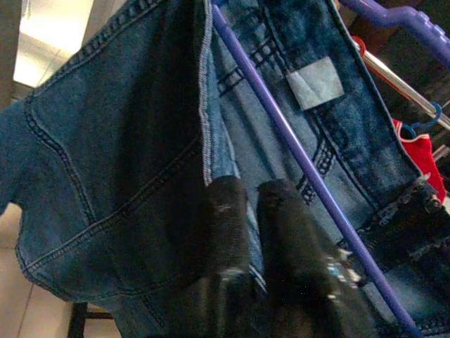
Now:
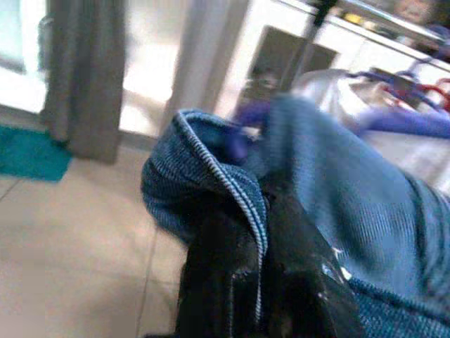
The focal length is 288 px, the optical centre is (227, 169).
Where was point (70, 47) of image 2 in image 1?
out of view
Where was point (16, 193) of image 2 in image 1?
out of view
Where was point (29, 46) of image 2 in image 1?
out of view
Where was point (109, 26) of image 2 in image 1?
out of view
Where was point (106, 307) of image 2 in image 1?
out of view
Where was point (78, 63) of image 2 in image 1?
out of view
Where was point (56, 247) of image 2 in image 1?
out of view
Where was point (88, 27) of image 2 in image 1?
out of view
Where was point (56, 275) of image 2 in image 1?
out of view
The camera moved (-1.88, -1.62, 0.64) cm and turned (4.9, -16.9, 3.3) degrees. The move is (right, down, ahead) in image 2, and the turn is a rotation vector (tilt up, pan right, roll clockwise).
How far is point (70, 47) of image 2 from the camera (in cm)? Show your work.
Same point in image 1: out of view, so can't triangulate
Depth by eye ≈ 93.9 cm
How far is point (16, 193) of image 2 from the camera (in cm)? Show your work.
Same point in image 1: out of view, so can't triangulate
Depth by eye ≈ 98.2 cm
